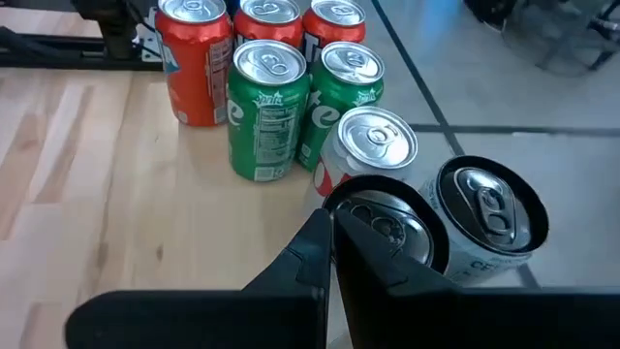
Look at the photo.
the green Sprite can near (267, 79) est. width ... 5.9 centimeters
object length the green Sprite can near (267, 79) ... 12.3 centimeters
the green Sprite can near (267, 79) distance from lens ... 22.3 centimeters
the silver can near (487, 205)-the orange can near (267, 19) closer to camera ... the silver can
